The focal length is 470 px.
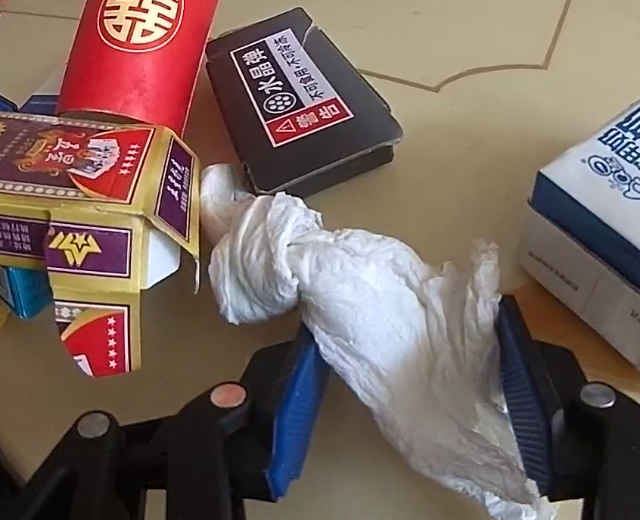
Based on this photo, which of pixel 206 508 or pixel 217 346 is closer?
pixel 206 508

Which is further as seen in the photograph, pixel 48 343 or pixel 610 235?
pixel 48 343

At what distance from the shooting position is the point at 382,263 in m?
0.113

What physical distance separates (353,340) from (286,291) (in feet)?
0.064

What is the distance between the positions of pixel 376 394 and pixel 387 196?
0.254 ft

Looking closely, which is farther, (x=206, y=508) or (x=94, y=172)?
(x=94, y=172)

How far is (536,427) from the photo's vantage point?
0.242ft

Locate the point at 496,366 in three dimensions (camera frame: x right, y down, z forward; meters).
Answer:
(0.039, 0.026, 0.100)

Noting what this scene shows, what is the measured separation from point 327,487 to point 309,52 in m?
0.151

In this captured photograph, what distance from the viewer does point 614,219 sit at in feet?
0.291

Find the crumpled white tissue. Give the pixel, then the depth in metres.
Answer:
(389,286), 0.111 metres

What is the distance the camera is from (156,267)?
109 mm

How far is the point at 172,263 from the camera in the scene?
11.4 centimetres

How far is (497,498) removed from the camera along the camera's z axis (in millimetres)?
88

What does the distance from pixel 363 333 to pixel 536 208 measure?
0.054 m

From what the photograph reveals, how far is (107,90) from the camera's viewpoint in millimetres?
137

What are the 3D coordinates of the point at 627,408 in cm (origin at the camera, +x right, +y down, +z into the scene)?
(5.1, 2.8, 6.5)

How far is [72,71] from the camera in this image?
14.0 centimetres
